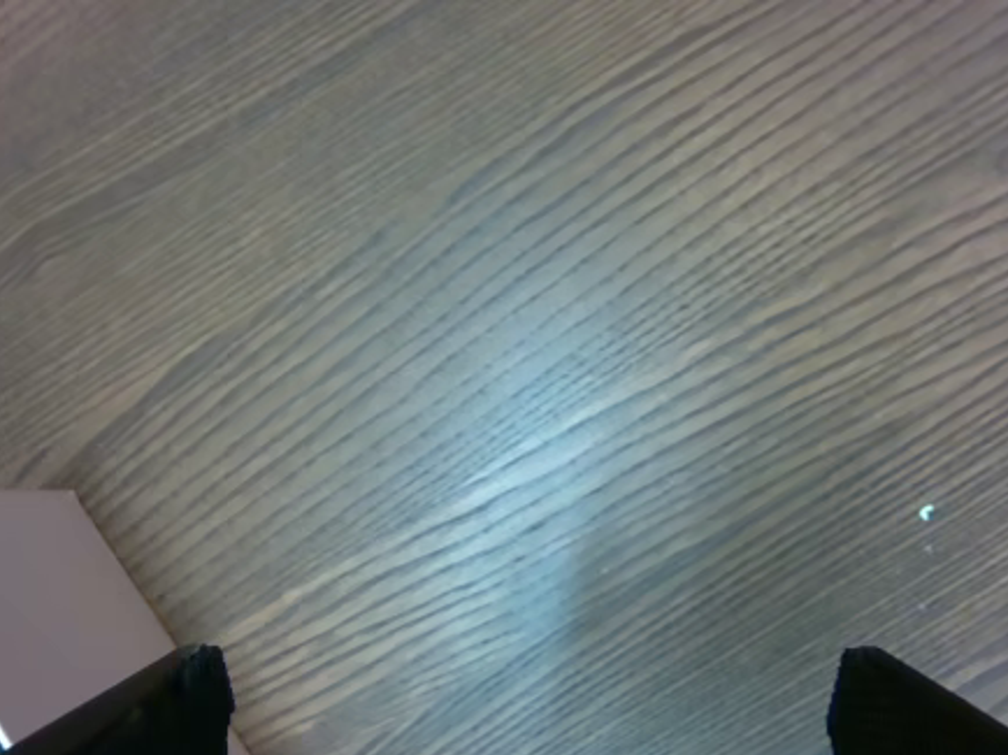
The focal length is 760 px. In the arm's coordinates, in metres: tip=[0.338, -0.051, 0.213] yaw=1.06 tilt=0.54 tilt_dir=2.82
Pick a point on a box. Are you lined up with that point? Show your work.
Box: at (22, 614)
Where the gripper would land: (581, 553)
Error right in the picture ≈ -0.205 m
Error up in the picture ≈ -0.021 m
Picture right, in the arm's axes = (cos(yaw), sin(yaw)) = (cos(1.06), sin(1.06)) = (0.489, 0.872)
Picture up, in the arm's axes = (-sin(yaw), cos(yaw)) = (-0.872, 0.489)
Move = error right × picture right + error up × picture up = -0.205 × (0.489, 0.872) + (-0.021) × (-0.872, 0.489) = (-0.082, -0.189) m
Target = tip + move = (0.338, -0.051) + (-0.082, -0.189) = (0.256, -0.240) m
Distance to move = √((-0.082)² + (-0.189)²) = 0.206 m
Lined up (within 0.02 m)? 0.206 ≥ 0.02, so no
